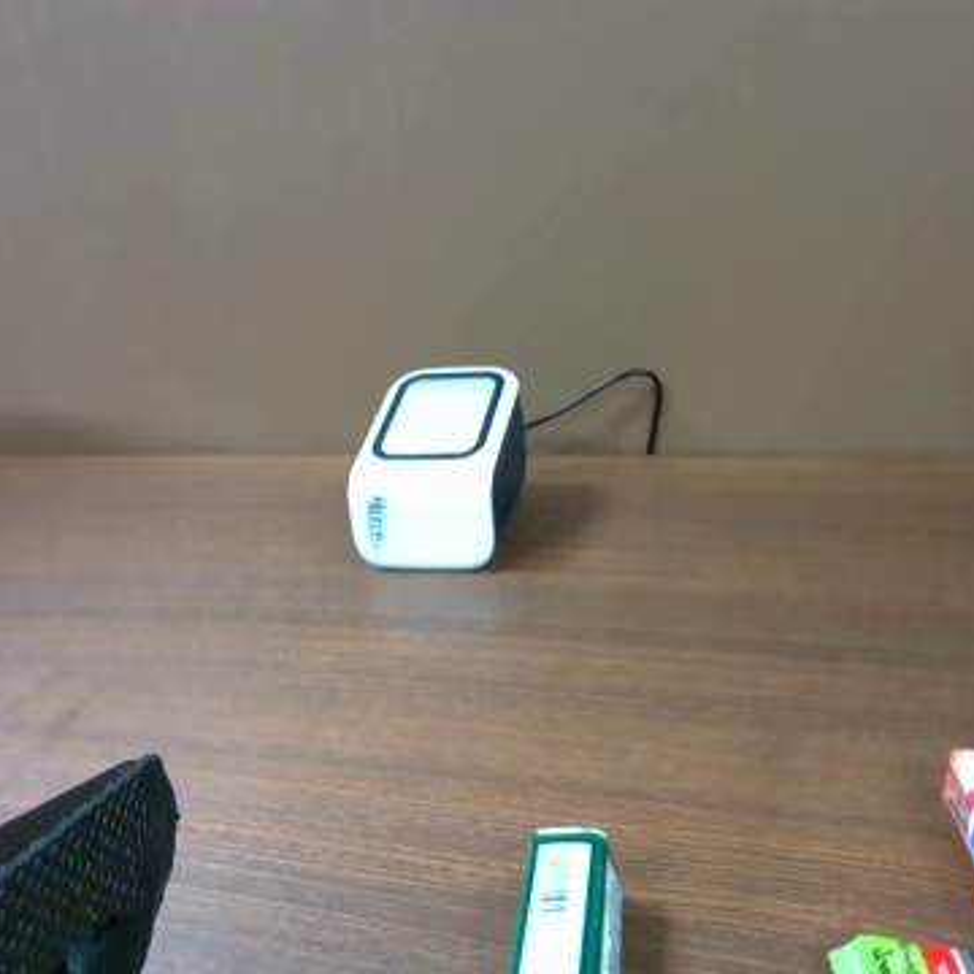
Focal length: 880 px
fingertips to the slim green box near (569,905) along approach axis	4.6 in.
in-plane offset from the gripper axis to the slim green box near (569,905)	0.3 in left, then 6.1 in down.
